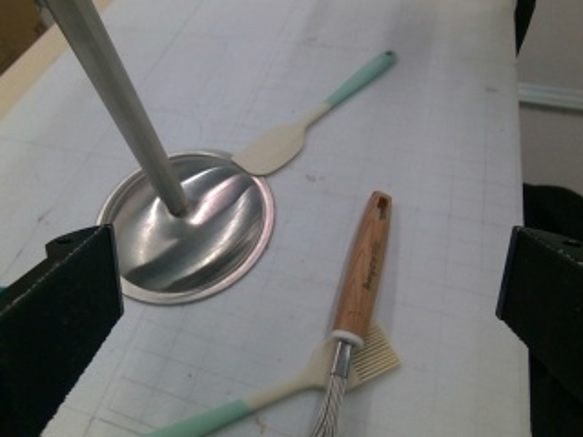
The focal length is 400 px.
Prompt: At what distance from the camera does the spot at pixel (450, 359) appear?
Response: The spot at pixel (450, 359) sits about 9.7 inches away.

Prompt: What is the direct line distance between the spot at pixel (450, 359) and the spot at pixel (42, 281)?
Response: ~9.5 inches

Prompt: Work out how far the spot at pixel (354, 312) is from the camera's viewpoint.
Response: Around 9.5 inches.

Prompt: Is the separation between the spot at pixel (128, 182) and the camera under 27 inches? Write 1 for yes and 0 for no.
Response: 1

